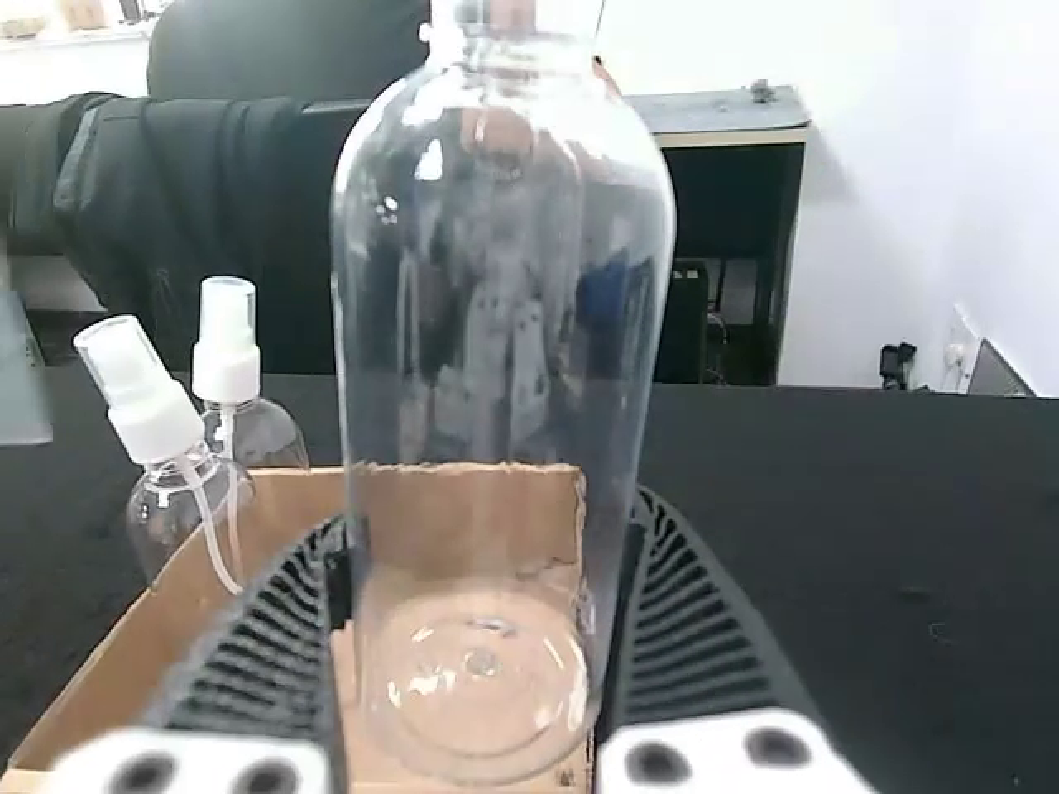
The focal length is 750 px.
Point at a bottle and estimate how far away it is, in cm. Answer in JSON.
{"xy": [502, 207], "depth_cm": 8.3}
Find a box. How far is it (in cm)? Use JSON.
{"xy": [457, 500], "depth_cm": 9.7}
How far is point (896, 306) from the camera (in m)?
1.487
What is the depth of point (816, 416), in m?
0.402
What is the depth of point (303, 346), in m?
0.775
